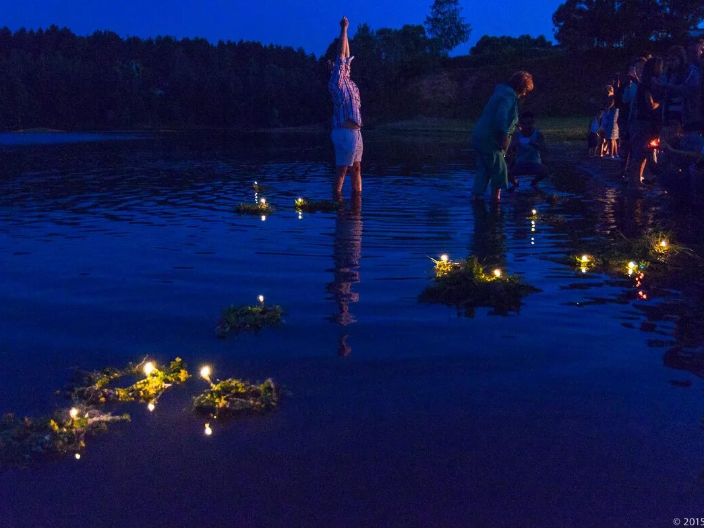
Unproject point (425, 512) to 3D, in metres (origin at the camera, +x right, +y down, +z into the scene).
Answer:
(0.30, 1.01, 2.91)

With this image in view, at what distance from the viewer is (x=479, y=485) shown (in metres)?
3.09

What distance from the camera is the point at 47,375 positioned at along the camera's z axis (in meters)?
4.39

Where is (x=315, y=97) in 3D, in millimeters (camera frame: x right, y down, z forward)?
(-3828, -17372, 75014)

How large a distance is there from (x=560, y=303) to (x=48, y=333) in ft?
12.8

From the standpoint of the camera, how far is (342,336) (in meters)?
5.03

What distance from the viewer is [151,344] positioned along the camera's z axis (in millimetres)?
4941

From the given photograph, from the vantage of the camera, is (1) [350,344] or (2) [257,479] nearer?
(2) [257,479]

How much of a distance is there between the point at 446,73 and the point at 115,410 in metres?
70.6

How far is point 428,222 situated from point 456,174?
699cm

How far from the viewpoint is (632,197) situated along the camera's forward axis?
39.3ft

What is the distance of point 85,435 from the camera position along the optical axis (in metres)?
3.61

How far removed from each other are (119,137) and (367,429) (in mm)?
49260

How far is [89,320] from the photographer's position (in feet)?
18.1

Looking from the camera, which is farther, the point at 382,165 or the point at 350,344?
the point at 382,165

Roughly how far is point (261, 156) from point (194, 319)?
20548mm

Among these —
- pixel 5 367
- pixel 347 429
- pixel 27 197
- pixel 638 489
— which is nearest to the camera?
pixel 638 489

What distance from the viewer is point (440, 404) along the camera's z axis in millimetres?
3886

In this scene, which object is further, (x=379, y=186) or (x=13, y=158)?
(x=13, y=158)

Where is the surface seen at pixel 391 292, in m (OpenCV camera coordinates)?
(0.34, 0.25, 6.18)

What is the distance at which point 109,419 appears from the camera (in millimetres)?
3772

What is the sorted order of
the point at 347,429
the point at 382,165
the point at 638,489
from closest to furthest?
the point at 638,489 < the point at 347,429 < the point at 382,165

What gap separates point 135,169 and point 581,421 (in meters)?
18.2
